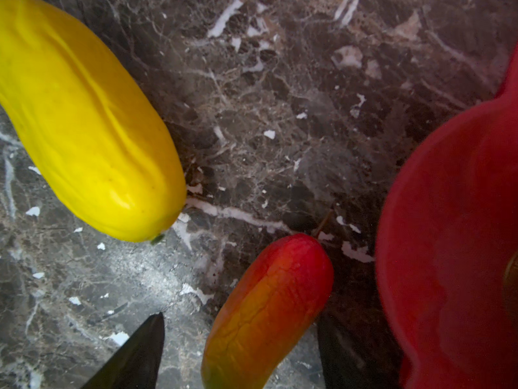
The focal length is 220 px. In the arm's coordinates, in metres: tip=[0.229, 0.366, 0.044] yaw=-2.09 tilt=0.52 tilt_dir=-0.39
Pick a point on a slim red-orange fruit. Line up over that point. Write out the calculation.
Slim red-orange fruit: pixel (260, 313)
Spot straight below the gripper: (237, 322)
Error right in the picture ≈ 0.010 m
Error up in the picture ≈ 0.007 m
Picture right, in the arm's axes = (cos(yaw), sin(yaw)) = (cos(-2.09), sin(-2.09)) = (-0.496, -0.868)
Picture up, in the arm's axes = (-sin(yaw), cos(yaw)) = (0.868, -0.496)
Move = error right × picture right + error up × picture up = 0.010 × (-0.496, -0.868) + 0.007 × (0.868, -0.496) = (0.001, -0.012) m
Goal = tip + move = (0.229, 0.366) + (0.001, -0.012) = (0.230, 0.354) m
Distance to move = √(0.001² + (-0.012)²) = 0.012 m
Already lined up (within 0.02 m)? 0.012 < 0.02, so yes
